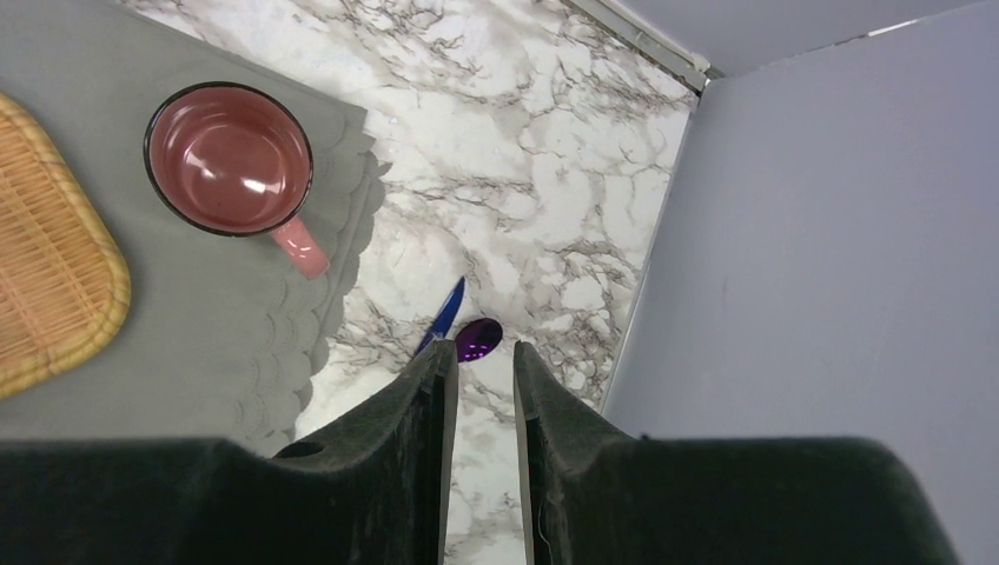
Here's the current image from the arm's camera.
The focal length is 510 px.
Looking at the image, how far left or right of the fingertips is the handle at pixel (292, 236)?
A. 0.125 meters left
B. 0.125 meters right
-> A
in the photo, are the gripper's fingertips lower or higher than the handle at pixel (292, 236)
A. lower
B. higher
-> A
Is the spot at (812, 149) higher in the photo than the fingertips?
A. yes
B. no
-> A
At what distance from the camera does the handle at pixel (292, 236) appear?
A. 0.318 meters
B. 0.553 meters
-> A
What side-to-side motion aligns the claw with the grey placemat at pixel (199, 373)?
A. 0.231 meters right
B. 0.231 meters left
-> B
